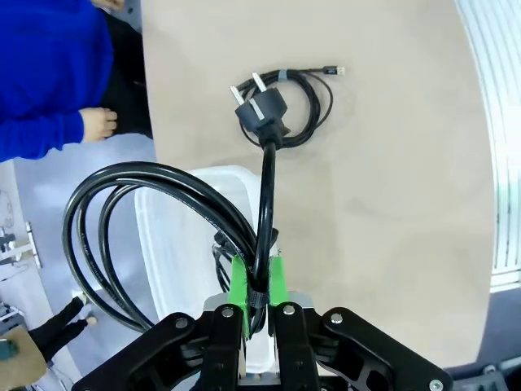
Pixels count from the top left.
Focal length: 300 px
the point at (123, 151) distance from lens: 171 centimeters.
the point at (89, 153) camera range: 183 centimeters.
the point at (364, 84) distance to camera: 41 centimeters.
